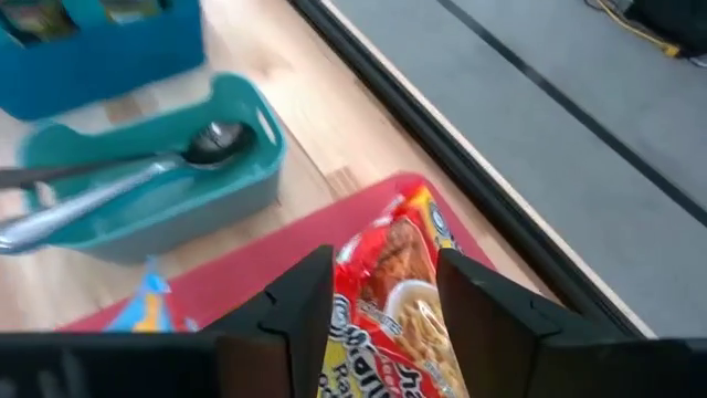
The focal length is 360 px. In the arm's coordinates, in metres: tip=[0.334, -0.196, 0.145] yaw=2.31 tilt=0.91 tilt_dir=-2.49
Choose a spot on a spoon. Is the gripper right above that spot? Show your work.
Spoon: pixel (224, 142)
Spot straight below the gripper: (368, 297)
Offset right in the image ≈ -0.099 m
Offset up in the image ≈ 0.147 m
Image right, in the arm's axes = (cos(yaw), sin(yaw)) = (cos(2.31), sin(2.31)) = (-0.674, 0.739)
Image up, in the arm's axes = (-sin(yaw), cos(yaw)) = (-0.739, -0.674)
Move = offset right × image right + offset up × image up = -0.099 × (-0.674, 0.739) + 0.147 × (-0.739, -0.674) = (-0.042, -0.172) m
Target = tip + move = (0.334, -0.196) + (-0.042, -0.172) = (0.292, -0.368) m
Length of the move = √((-0.042)² + (-0.172)²) = 0.177 m
Lined up (within 0.02 m)? 0.177 ≥ 0.02, so no
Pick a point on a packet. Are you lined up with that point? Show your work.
Packet: pixel (389, 357)
Spot straight below the gripper: (368, 297)
Offset right in the image ≈ 0.008 m
Offset up in the image ≈ -0.022 m
Image right, in the arm's axes = (cos(yaw), sin(yaw)) = (cos(2.31), sin(2.31)) = (-0.674, 0.739)
Image up, in the arm's axes = (-sin(yaw), cos(yaw)) = (-0.739, -0.674)
Move = offset right × image right + offset up × image up = 0.008 × (-0.674, 0.739) + (-0.022) × (-0.739, -0.674) = (0.011, 0.021) m
Target = tip + move = (0.334, -0.196) + (0.011, 0.021) = (0.345, -0.175) m
Length of the move = √(0.011² + 0.021²) = 0.024 m
Lined up (within 0.02 m)? 0.024 ≥ 0.02, so no
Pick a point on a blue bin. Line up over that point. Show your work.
Blue bin: pixel (62, 73)
Spot straight below the gripper: (368, 297)
Offset right in the image ≈ -0.230 m
Offset up in the image ≈ 0.189 m
Image right, in the arm's axes = (cos(yaw), sin(yaw)) = (cos(2.31), sin(2.31)) = (-0.674, 0.739)
Image up, in the arm's axes = (-sin(yaw), cos(yaw)) = (-0.739, -0.674)
Move = offset right × image right + offset up × image up = -0.230 × (-0.674, 0.739) + 0.189 × (-0.739, -0.674) = (0.015, -0.297) m
Target = tip + move = (0.334, -0.196) + (0.015, -0.297) = (0.349, -0.493) m
Length of the move = √(0.015² + (-0.297)²) = 0.297 m
Lined up before moving (within 0.02 m)? 0.297 ≥ 0.02, so no
